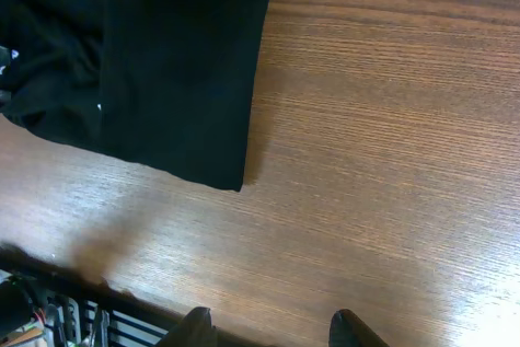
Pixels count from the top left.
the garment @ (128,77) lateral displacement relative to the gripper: 5in to the left
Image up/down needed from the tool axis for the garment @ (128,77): Up
